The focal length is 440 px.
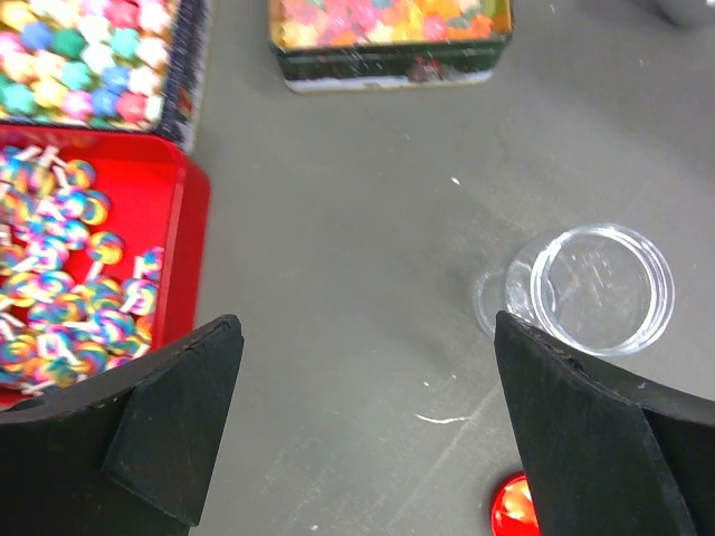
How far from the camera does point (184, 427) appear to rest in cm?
10.4

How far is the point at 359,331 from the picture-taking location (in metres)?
0.329

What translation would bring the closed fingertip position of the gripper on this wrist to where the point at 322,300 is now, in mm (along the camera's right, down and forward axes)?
(-32, 5, 183)

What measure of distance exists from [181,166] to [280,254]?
94 mm

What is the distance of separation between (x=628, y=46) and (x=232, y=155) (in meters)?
0.332

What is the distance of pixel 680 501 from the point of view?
0.062 meters

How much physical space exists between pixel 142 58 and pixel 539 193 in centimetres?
33.0

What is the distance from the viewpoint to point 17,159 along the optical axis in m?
0.327

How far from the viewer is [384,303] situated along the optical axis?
331 mm

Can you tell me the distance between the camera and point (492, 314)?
1.075 ft

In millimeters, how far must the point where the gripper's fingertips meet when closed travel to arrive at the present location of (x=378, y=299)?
182

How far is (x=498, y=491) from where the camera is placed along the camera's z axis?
0.309 m

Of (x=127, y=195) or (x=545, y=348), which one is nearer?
(x=545, y=348)

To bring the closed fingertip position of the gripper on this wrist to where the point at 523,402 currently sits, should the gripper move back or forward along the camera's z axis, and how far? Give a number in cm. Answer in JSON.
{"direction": "back", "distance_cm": 2.8}

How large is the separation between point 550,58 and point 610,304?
0.662 ft

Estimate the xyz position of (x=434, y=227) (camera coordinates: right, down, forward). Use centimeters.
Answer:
(5.4, -3.2, 33.7)

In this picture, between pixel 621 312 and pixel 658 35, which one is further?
pixel 658 35

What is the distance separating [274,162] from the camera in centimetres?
34.6

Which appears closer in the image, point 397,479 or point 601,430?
point 601,430

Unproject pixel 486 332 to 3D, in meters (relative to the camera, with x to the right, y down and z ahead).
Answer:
(0.092, 0.047, 0.326)

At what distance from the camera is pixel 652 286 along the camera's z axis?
0.698 feet

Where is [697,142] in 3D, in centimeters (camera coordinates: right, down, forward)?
(26.3, -9.9, 34.0)

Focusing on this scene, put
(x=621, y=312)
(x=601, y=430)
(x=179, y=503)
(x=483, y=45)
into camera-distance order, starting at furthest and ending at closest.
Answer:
(x=621, y=312), (x=483, y=45), (x=179, y=503), (x=601, y=430)

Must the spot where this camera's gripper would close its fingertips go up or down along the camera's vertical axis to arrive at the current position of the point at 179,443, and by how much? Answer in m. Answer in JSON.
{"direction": "down", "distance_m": 0.022}

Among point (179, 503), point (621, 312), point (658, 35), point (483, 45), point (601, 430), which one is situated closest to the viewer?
point (601, 430)

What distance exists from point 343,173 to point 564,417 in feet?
0.908

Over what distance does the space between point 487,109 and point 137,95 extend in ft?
0.904
